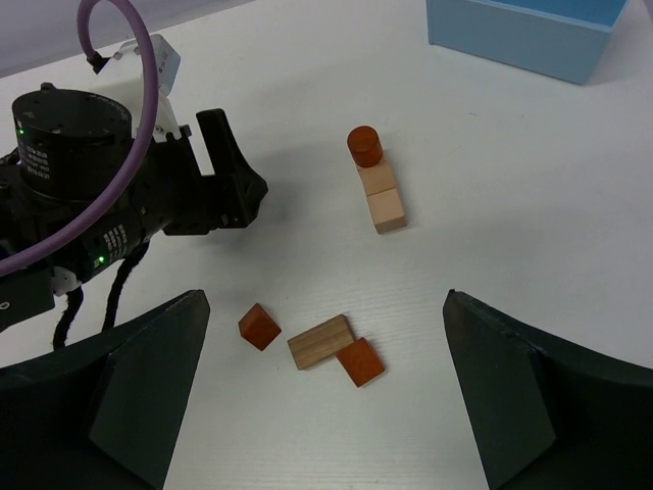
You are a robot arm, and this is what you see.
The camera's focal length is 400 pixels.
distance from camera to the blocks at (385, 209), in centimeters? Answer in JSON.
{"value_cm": 37.2}
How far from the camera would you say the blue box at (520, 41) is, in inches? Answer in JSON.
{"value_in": 14.7}
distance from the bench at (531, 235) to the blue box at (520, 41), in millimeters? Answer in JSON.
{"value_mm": 184}
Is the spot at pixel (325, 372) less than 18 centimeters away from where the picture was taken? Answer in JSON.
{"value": false}
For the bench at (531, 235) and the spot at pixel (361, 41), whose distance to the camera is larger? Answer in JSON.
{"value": "spot at pixel (361, 41)"}
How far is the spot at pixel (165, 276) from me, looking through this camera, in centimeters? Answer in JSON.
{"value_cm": 45.1}
